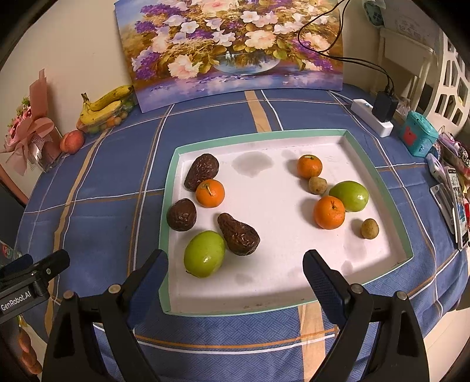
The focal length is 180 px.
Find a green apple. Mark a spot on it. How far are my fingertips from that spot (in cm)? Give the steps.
Where the fingertips would meet: at (235, 251), depth ≈ 12.9 cm
Green apple: at (204, 252), depth ≈ 16.7 cm
Ahead = object depth − fingertip depth = 16.7 − 12.9 = 3.8 cm
Right of the fingertips ≈ -2.9 cm
Down from the fingertips ≈ 1.2 cm
Distance = √(ahead² + right² + down²) = √(3.8² + (-2.9)² + 1.2²) = 4.9 cm
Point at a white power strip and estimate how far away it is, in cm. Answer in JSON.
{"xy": [359, 106], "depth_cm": 30.9}
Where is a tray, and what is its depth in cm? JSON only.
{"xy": [266, 195], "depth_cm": 23.3}
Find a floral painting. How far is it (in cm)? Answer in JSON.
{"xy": [186, 49], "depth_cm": 31.7}
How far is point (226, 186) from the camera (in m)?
0.249
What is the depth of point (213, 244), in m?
0.173
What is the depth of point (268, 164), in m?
0.262
